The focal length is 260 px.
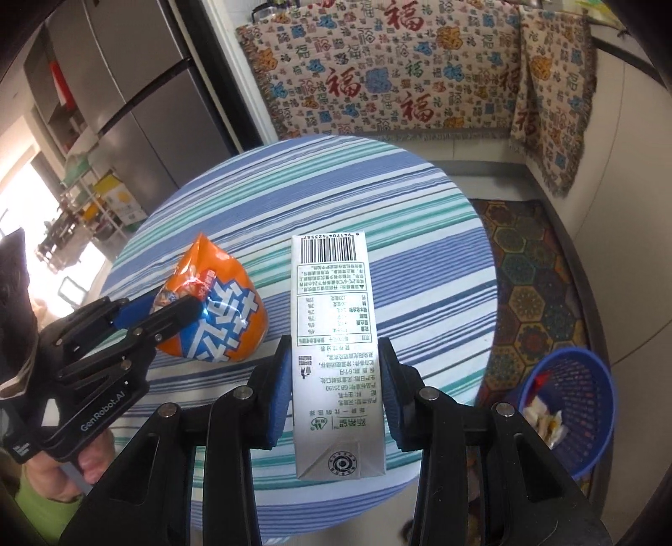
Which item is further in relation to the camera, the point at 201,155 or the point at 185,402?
the point at 201,155

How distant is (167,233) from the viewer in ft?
1.300

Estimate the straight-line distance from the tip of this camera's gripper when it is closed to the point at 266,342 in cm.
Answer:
11.5

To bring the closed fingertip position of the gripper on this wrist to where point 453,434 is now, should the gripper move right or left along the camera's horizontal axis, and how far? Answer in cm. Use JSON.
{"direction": "right", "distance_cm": 3.2}

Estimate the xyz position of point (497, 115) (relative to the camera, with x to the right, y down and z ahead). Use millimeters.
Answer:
(589, -583, 646)

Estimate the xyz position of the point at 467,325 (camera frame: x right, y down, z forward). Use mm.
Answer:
(111, 39, 190)

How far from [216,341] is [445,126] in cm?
96.0

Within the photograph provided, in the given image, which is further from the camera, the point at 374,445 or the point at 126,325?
the point at 126,325

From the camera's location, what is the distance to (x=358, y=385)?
0.326 feet

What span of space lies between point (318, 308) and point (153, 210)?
64.65 inches

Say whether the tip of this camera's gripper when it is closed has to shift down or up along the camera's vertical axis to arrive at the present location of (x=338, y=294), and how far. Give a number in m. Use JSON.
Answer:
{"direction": "up", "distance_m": 0.029}

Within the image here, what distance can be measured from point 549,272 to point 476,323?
2.380 feet

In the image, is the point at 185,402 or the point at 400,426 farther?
the point at 185,402

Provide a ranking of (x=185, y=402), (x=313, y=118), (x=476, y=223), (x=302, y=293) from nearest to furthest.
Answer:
(x=302, y=293), (x=185, y=402), (x=476, y=223), (x=313, y=118)

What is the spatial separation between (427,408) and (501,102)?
1009 mm

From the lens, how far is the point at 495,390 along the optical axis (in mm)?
499

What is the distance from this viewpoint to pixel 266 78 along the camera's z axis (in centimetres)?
67.9

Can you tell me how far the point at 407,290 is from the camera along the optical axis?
22.4 cm

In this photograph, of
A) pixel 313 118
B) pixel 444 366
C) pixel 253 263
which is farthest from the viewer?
pixel 313 118

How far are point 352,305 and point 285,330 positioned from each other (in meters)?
0.131

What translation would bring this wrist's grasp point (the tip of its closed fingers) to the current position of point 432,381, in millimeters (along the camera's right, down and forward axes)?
(73, 41, 42)

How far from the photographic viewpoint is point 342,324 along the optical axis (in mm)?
109

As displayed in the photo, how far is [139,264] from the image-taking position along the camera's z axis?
36.5cm

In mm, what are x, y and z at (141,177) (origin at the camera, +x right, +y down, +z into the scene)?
(-1046, -548, 1047)

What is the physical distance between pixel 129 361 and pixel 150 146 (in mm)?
1282

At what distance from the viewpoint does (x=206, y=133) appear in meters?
0.833

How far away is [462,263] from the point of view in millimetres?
226
